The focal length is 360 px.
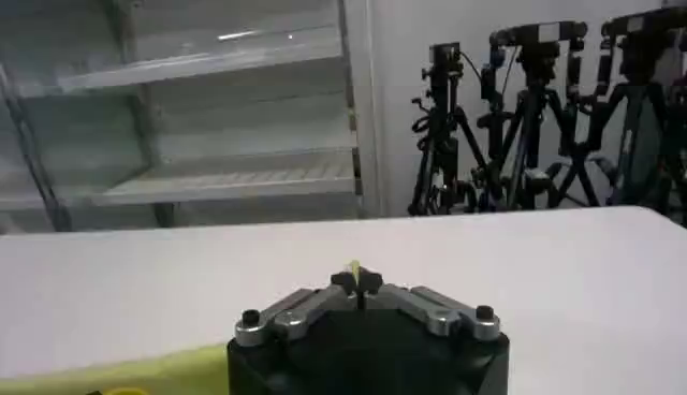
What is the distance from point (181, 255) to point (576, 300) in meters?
0.521

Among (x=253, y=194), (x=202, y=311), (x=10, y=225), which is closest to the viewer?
(x=202, y=311)

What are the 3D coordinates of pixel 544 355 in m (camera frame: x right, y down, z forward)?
(0.166, 0.127, 0.296)

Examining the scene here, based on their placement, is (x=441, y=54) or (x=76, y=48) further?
(x=76, y=48)

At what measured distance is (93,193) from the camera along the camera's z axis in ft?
3.911

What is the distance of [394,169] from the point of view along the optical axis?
5.103ft

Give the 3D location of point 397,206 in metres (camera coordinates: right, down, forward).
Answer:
(0.224, 0.010, 1.601)

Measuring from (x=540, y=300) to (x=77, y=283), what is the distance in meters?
0.599

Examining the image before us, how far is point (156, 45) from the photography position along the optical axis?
1.384m

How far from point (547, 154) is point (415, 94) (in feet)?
1.817

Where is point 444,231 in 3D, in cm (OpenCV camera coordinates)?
(14.2, 4.0, 52.1)

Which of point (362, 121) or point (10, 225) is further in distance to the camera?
point (10, 225)

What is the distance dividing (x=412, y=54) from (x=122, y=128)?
1.174m

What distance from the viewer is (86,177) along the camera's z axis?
1191mm

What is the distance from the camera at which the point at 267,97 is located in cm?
136.4

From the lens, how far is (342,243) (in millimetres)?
524

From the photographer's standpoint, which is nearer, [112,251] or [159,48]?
[112,251]

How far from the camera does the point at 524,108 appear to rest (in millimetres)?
1049

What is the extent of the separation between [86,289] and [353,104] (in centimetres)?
63.4

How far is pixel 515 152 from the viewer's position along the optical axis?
1.108m

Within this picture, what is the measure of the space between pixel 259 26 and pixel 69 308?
1.184 metres

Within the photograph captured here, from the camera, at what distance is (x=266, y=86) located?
1.350 m

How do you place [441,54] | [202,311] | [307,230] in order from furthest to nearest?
[441,54], [307,230], [202,311]
